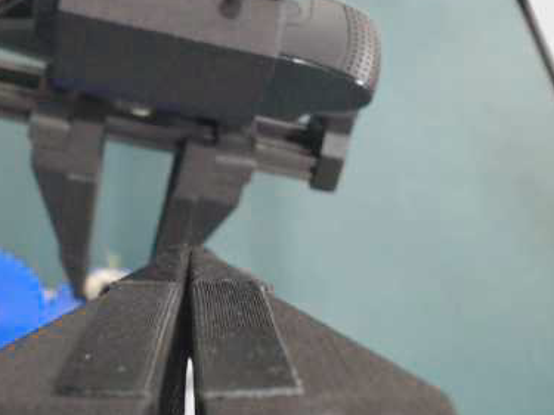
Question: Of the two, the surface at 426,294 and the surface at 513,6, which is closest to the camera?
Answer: The surface at 426,294 is the nearer one.

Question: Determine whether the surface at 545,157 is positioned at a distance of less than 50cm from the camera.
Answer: no

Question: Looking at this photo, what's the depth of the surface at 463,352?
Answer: Looks like 51.0cm.

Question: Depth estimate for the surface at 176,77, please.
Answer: I'd say 28.9cm.

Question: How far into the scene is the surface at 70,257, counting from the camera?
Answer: Approximately 37.0cm.

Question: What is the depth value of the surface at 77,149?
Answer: The camera is 32.6cm from the surface at 77,149.

